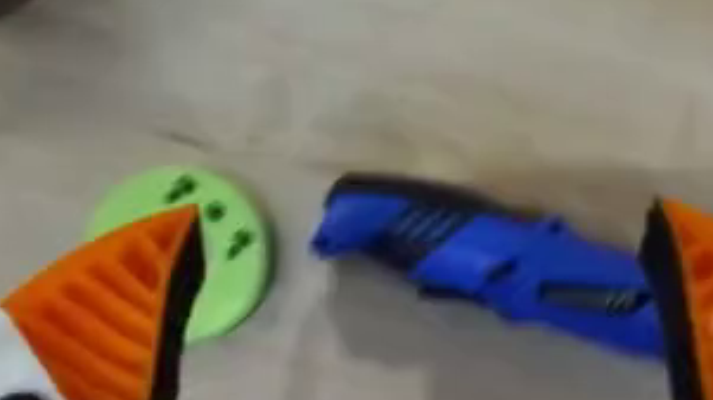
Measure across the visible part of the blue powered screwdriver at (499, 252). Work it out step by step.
Actual size: about 4.6 cm
Opposite edges: (484, 305), (512, 210)
Size in the image = sqrt((512 - 484)^2 + (305 - 210)^2) = 99 px
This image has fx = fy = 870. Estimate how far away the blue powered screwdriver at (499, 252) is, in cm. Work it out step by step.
Depth = focal length * actual size / size in the image = 870 * 4.6 / 99 = 40.4 cm
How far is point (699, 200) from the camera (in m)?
0.43
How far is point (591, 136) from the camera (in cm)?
43.8
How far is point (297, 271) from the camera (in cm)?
43.7
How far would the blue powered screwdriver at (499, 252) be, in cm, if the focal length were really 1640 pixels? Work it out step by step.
Depth = focal length * actual size / size in the image = 1640 * 4.6 / 99 = 76.2 cm
